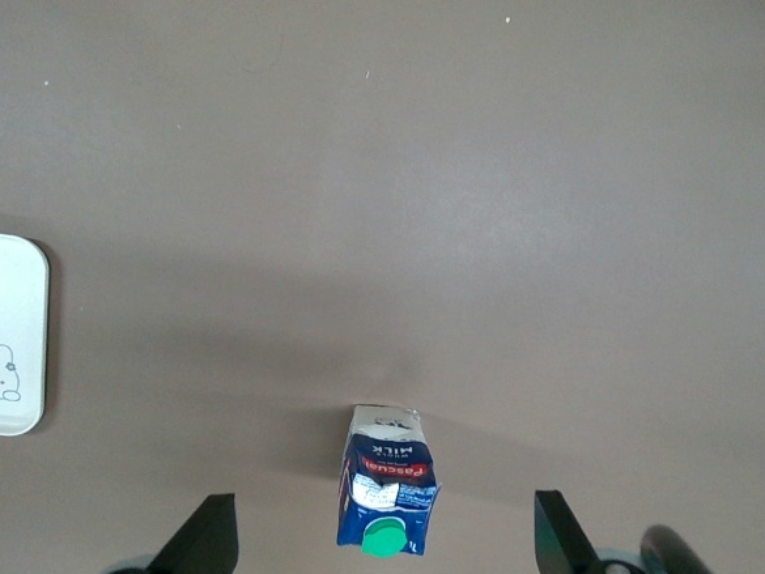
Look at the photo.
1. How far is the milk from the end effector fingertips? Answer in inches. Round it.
9 inches
